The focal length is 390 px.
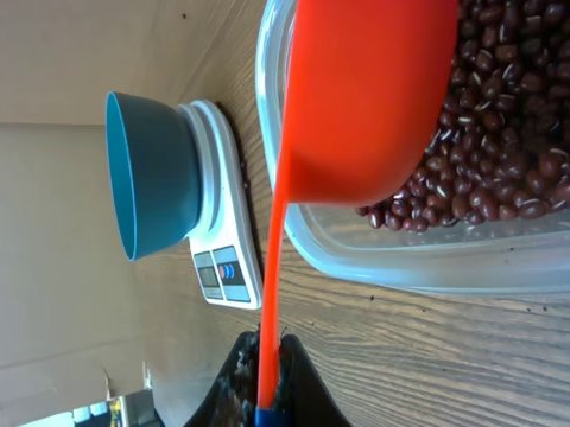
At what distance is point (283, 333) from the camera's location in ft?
1.102

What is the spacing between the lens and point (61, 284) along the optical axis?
101.9 centimetres

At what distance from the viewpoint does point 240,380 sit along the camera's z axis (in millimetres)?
68

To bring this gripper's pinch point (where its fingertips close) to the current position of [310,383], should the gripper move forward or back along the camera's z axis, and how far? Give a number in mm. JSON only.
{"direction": "back", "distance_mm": 28}

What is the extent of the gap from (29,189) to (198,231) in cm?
81.9

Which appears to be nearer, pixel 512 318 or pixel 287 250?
pixel 512 318

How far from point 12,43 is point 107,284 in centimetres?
66.5

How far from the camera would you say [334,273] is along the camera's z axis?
14.0 cm

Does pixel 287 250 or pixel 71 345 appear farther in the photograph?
pixel 71 345

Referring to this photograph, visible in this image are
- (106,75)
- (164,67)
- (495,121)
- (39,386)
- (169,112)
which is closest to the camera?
(495,121)

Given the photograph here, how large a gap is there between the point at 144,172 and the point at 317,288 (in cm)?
16.7

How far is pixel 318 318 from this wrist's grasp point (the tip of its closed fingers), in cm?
19.6

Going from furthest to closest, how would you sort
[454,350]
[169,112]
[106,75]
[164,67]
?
1. [106,75]
2. [164,67]
3. [169,112]
4. [454,350]

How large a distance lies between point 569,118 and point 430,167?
4.3cm

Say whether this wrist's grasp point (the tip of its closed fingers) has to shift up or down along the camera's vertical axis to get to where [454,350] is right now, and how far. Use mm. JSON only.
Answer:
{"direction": "down", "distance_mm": 31}

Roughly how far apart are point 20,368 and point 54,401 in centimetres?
12.6

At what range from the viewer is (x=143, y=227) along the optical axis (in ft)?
1.064

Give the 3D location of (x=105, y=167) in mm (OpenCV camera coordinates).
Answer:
(-507, -129, 1075)

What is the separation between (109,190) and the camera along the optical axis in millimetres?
1084

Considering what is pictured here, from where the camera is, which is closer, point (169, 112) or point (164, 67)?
point (169, 112)

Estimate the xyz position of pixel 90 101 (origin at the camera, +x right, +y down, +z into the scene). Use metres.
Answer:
(-0.449, -0.260, 0.879)

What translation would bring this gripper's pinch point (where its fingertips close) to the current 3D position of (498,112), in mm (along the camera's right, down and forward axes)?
(71, -67, 31)

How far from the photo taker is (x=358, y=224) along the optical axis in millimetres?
158

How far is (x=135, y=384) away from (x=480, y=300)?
1.164 metres

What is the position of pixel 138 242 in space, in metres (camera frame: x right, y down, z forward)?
(-0.127, 0.025, 0.332)

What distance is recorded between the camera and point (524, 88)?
120 mm

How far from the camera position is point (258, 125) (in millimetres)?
334
